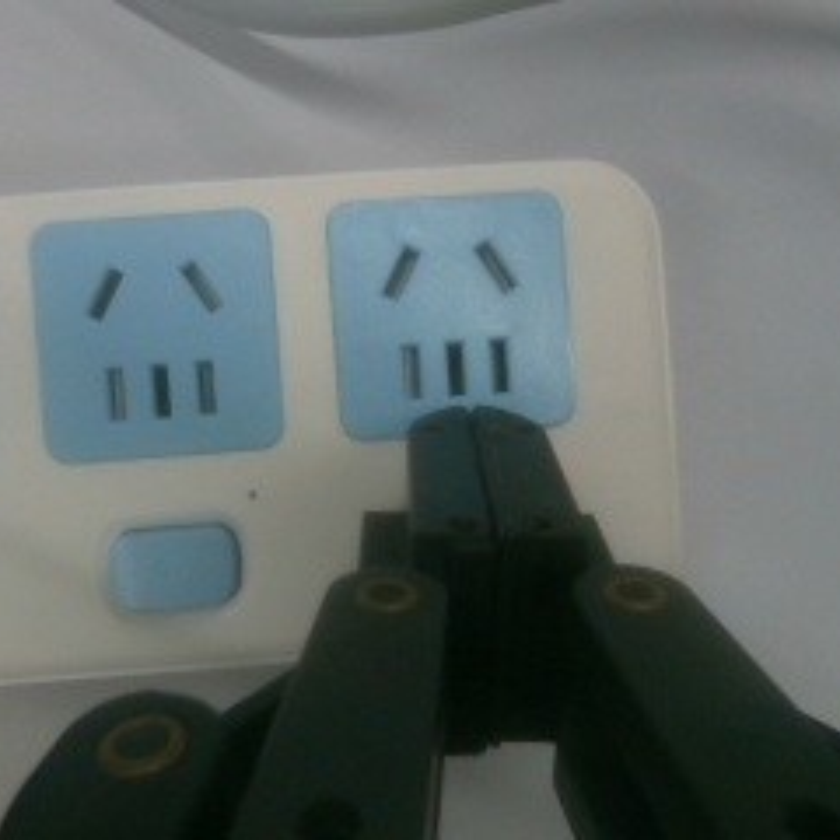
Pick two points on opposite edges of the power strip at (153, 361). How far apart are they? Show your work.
Actual span ≈ 6.8 cm
Endpoints: (142, 190), (173, 665)
Apparent span = sqrt((173 - 142)^2 + (665 - 190)^2) = 476 px
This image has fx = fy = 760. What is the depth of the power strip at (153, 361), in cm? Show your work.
Distance from the camera = focal length * actual span / apparent span = 760 * 6.8 / 476 = 10.9 cm
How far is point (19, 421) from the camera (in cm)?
10.7
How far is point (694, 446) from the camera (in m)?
0.14
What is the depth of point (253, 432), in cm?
10.8
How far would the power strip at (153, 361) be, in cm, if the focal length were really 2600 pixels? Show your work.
Distance from the camera = focal length * actual span / apparent span = 2600 * 6.8 / 476 = 37.1 cm
